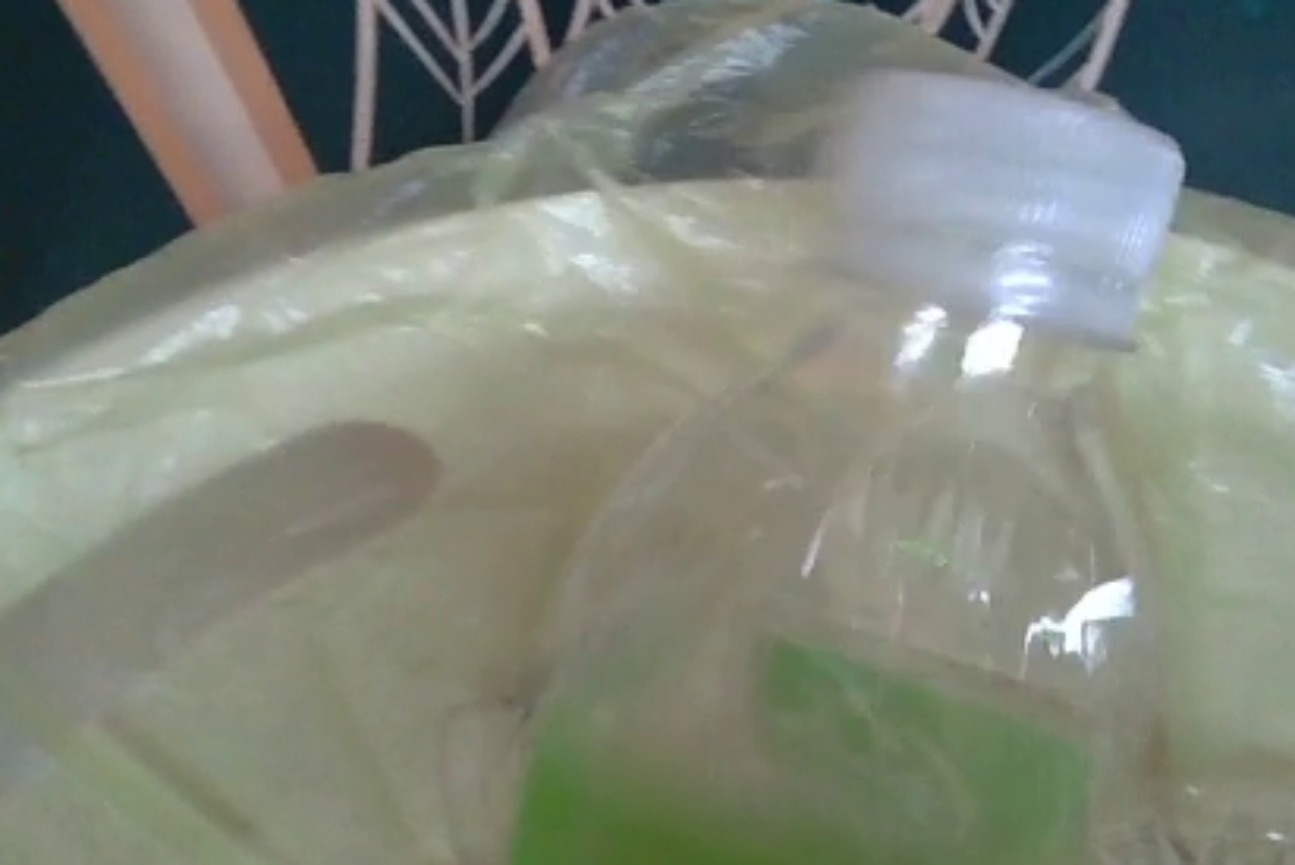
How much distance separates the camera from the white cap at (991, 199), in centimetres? 14.2
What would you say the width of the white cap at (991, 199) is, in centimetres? 2.5
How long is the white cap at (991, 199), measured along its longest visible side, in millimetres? 40
